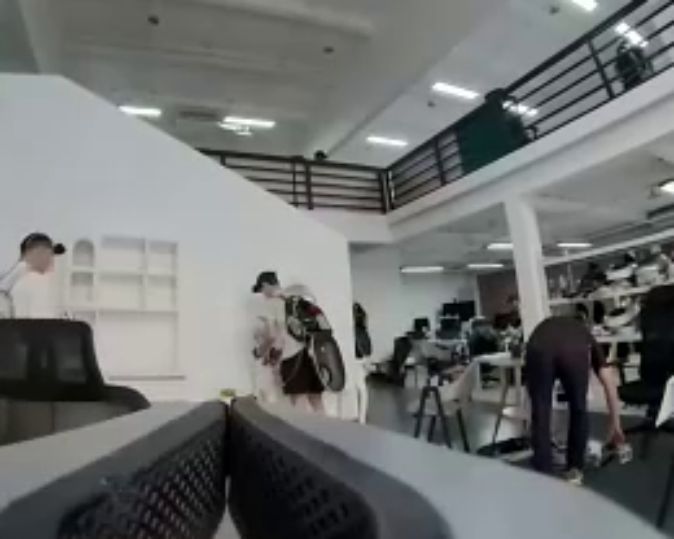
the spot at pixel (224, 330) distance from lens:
3.59m.
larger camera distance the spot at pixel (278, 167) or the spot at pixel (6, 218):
The spot at pixel (278, 167).
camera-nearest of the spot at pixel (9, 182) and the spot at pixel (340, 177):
The spot at pixel (9, 182).
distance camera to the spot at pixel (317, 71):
6.68m.
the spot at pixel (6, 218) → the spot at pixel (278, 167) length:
4.03m.
